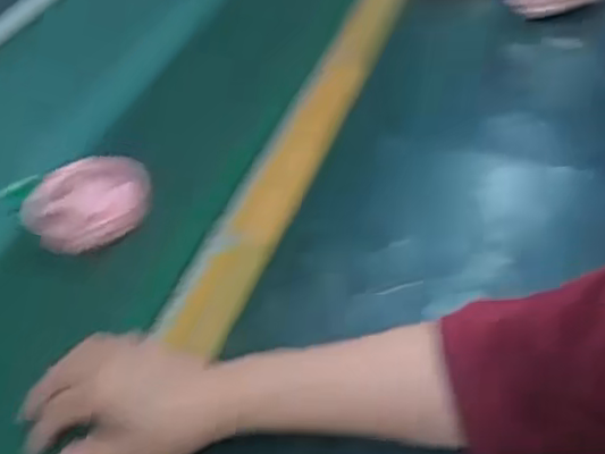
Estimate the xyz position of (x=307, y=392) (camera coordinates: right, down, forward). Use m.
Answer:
(0.003, 0.108, 0.497)

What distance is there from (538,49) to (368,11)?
0.250 meters

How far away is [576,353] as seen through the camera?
0.379m

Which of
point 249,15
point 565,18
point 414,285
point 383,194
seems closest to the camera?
point 414,285

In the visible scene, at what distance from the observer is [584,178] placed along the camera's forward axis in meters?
0.673

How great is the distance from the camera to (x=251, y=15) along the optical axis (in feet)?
3.424

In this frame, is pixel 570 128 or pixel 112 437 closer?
pixel 112 437

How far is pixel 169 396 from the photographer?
1.591 feet

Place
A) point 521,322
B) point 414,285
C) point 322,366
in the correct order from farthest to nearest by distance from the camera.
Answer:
point 414,285, point 322,366, point 521,322

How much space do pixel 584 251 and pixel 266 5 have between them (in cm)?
60.5

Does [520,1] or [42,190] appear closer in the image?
[42,190]

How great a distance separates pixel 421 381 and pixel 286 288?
0.135m

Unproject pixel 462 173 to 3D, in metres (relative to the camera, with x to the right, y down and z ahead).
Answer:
(0.147, -0.050, 0.681)

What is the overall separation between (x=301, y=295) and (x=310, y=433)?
0.395ft

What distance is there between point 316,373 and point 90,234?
0.254m

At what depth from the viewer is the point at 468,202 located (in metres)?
0.657

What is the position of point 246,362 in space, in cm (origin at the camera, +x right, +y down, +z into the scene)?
(-3.6, 9.0, 50.4)

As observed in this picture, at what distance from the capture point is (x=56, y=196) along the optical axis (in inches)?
26.71

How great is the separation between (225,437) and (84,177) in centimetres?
30.0

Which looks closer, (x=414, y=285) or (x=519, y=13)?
(x=414, y=285)

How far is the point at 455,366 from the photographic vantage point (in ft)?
1.547

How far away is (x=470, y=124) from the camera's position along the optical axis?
72.9 centimetres

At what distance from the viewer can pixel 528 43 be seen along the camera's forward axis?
0.818m
